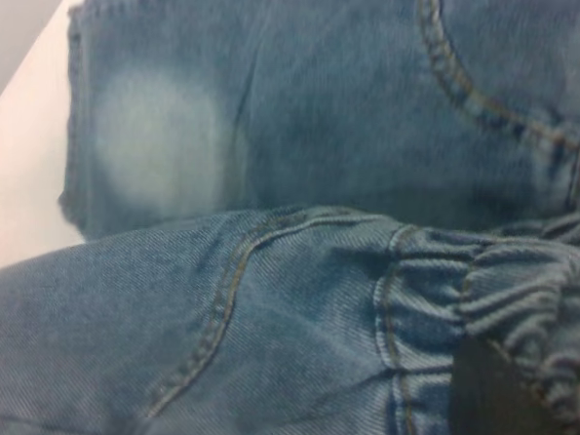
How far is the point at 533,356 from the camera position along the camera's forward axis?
12.7cm

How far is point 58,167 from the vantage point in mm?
568

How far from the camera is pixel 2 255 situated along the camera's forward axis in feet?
2.294

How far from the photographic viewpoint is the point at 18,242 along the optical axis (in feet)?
2.165

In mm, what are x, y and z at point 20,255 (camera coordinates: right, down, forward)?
(-297, 42, 658)

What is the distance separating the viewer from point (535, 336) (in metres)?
0.126

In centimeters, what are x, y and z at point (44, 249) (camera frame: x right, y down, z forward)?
(-25.1, 3.2, 60.9)

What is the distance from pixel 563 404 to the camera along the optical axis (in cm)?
11.6

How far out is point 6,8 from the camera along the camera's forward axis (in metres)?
0.581

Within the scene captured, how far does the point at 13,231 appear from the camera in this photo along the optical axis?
66.7 centimetres

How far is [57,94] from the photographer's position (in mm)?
561

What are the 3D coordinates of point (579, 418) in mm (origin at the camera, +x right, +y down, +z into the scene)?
(53, 37, 111)
